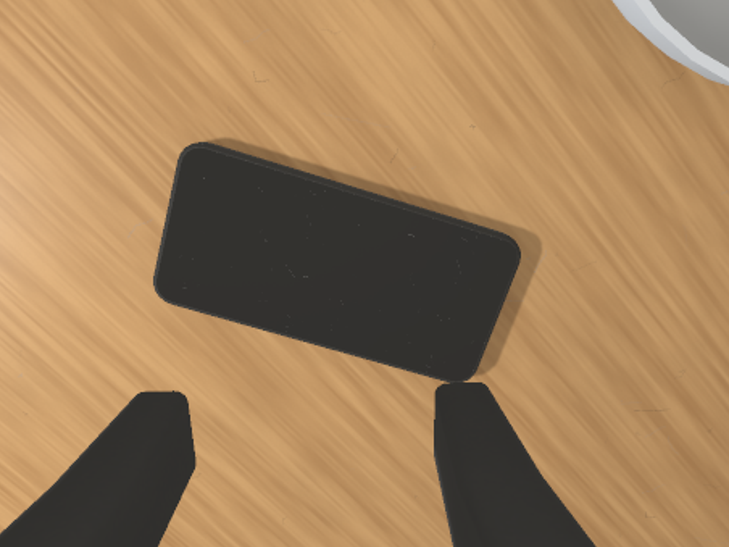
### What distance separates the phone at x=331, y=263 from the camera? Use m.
The phone at x=331, y=263 sits about 0.243 m away.

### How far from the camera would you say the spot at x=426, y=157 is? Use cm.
It's 23.9 cm away.

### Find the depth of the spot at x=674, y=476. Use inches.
That's 11.1 in.

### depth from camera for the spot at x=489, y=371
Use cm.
26.6 cm from the camera.

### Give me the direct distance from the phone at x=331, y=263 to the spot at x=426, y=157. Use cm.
It's about 5.9 cm.

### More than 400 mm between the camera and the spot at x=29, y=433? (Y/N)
N.

